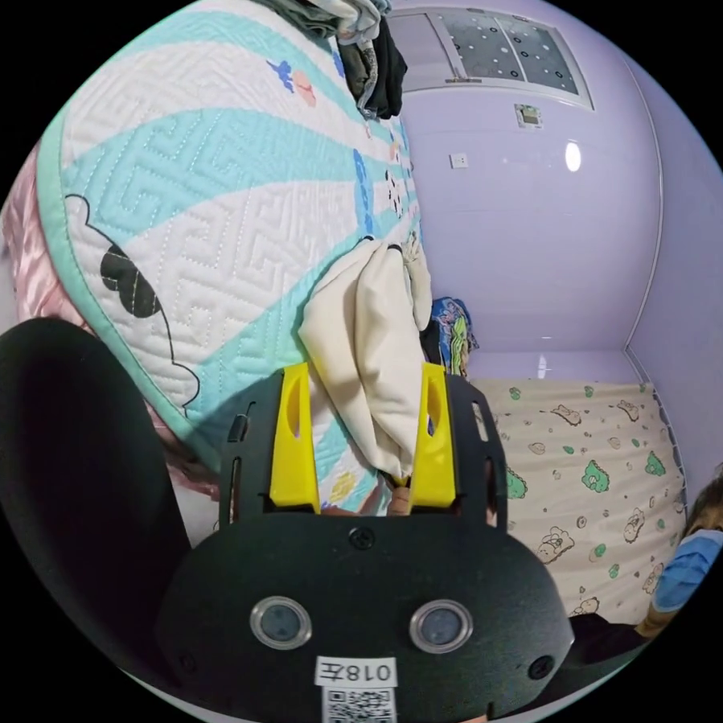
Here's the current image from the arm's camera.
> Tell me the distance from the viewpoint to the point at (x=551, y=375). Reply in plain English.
The point at (x=551, y=375) appears at a camera distance of 6.2 ft.
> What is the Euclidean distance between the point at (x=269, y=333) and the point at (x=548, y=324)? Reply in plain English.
The distance from the point at (x=269, y=333) to the point at (x=548, y=324) is 9.2 ft.
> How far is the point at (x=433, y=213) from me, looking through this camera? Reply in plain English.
Seen from the camera, the point at (x=433, y=213) lies at a depth of 5.3 ft.
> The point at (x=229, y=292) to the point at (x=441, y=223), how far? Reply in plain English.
The distance from the point at (x=229, y=292) to the point at (x=441, y=223) is 6.7 ft.
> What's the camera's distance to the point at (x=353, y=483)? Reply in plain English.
In camera coordinates, the point at (x=353, y=483) has a depth of 1.2 ft.
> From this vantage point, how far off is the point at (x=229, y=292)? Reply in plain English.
The camera is separated from the point at (x=229, y=292) by 0.5 ft.
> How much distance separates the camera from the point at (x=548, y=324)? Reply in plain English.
From the viewpoint of this photo, the point at (x=548, y=324) is 6.4 ft away.
